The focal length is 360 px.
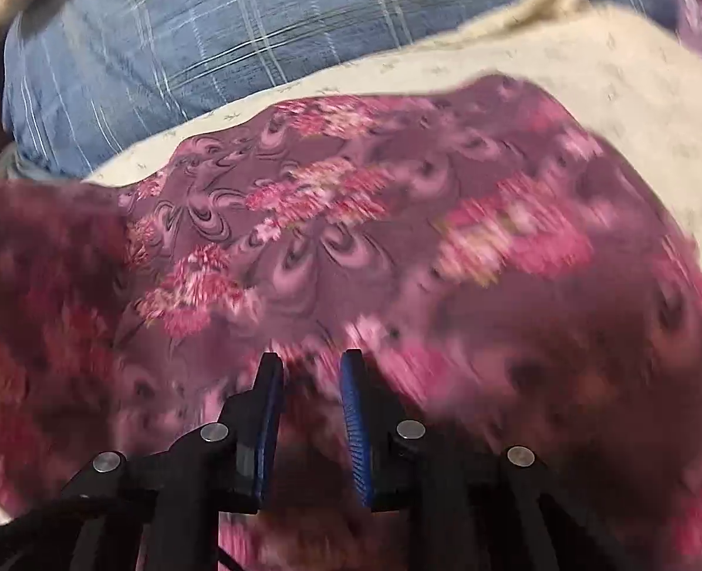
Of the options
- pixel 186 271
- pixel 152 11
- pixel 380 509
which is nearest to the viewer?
pixel 380 509

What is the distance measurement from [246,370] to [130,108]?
2.003 ft

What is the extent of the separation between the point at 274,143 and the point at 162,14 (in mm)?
448

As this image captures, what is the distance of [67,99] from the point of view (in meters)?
0.489

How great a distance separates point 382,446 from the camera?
86 millimetres

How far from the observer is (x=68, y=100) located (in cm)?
49.0

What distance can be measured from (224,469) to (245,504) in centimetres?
1.0

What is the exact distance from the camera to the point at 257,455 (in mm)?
82

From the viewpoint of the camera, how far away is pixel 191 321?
16.5 cm

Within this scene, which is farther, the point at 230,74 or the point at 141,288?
the point at 230,74

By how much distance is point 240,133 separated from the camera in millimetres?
247

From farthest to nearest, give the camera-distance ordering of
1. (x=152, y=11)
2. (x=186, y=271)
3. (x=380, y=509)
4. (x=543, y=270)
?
(x=152, y=11) → (x=186, y=271) → (x=543, y=270) → (x=380, y=509)

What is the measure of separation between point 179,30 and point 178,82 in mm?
90

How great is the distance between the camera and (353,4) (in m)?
0.384

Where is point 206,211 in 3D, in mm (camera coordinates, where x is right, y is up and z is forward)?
(-88, 45, 207)

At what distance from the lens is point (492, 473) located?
0.252 feet

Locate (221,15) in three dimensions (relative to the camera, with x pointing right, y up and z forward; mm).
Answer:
(-181, 403, 408)

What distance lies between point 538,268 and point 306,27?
1.537 ft

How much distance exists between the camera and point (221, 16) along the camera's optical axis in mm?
409

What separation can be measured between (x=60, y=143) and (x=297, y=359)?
788 mm

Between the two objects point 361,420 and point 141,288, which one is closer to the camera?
point 361,420

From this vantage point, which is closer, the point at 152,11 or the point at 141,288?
the point at 141,288

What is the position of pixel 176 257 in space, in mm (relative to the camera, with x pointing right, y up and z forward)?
(-101, 16, 194)
